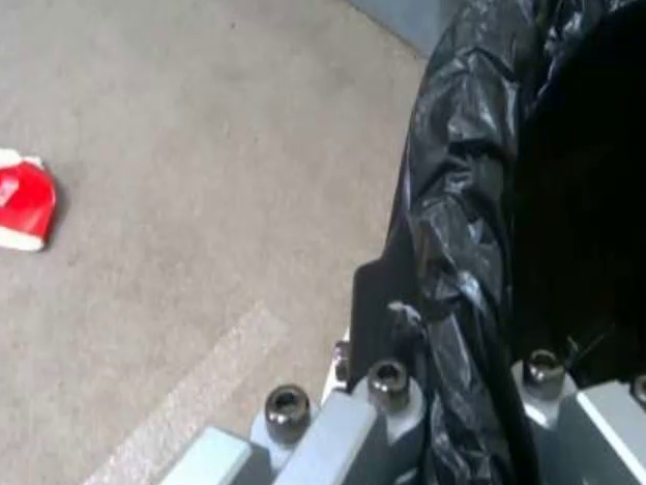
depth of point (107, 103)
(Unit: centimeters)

73 centimeters, roughly.

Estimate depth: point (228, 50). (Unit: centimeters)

Maybe 75 centimeters.

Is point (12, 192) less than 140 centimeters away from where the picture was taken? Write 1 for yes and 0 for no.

1

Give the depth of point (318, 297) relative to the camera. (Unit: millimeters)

It's about 539 millimeters away.

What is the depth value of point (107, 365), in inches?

The camera is 21 inches from point (107, 365).

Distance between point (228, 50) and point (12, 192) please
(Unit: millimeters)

About 306 millimeters apart.

